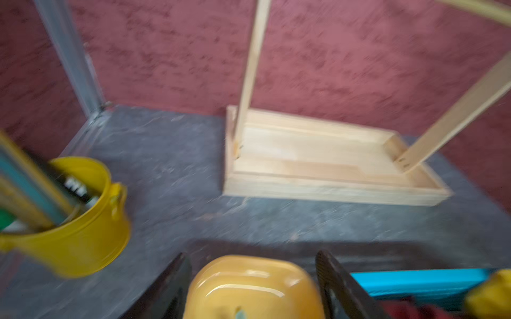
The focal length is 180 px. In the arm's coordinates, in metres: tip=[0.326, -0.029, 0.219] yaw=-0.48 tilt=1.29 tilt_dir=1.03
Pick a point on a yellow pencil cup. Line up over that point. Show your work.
Yellow pencil cup: pixel (75, 248)
Spot straight below the gripper: below the picture
Error right in the picture ≈ -0.169 m
Error up in the picture ≈ 0.045 m
Picture right, in the arm's axes = (cos(yaw), sin(yaw)) = (cos(-0.48), sin(-0.48)) = (0.887, -0.462)
Picture up, in the arm's axes = (-sin(yaw), cos(yaw)) = (0.462, 0.887)
Move = error right × picture right + error up × picture up = -0.169 × (0.887, -0.462) + 0.045 × (0.462, 0.887) = (-0.129, 0.118) m
Target = tip + move = (0.326, -0.029) + (-0.129, 0.118) = (0.197, 0.089) m
Length of the move = √((-0.129)² + 0.118²) = 0.175 m
Lined up already (within 0.02 m)? 0.175 ≥ 0.02, so no
